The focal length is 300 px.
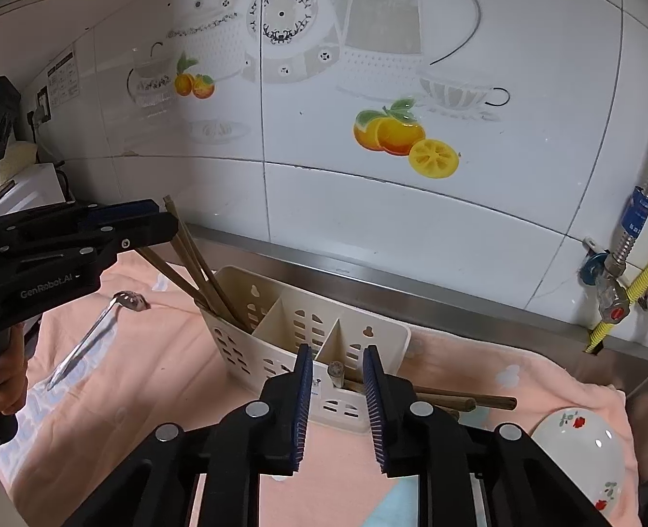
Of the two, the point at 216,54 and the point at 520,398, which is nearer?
the point at 216,54

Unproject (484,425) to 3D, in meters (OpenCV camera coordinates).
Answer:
(0.201, 0.202, 0.293)

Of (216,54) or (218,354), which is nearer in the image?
(216,54)

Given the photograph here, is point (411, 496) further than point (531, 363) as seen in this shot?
No

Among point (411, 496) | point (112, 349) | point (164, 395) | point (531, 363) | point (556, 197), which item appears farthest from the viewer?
point (112, 349)

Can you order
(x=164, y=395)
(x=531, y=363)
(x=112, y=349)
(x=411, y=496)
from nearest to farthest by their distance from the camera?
(x=411, y=496) < (x=531, y=363) < (x=164, y=395) < (x=112, y=349)

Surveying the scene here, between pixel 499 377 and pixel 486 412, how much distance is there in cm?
4.9

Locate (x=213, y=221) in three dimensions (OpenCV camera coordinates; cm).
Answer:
(-15.5, -6.0, 39.7)

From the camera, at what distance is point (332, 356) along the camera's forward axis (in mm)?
288

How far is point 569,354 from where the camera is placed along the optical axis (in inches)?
10.63

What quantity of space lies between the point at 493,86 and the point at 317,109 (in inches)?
6.35

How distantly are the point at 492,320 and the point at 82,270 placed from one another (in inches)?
14.17

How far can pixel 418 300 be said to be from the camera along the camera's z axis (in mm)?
317

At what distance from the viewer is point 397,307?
33.1 centimetres

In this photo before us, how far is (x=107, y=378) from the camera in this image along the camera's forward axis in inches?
12.63

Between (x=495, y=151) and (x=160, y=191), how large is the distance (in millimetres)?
443

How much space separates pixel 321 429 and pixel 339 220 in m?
0.237

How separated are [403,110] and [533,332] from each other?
282 mm

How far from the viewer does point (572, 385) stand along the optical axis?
264mm

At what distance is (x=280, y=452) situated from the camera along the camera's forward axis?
64mm

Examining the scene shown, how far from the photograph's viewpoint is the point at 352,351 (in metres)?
0.290

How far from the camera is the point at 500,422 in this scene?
0.956 feet

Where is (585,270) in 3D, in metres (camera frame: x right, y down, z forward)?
(0.280, 0.002, 0.227)
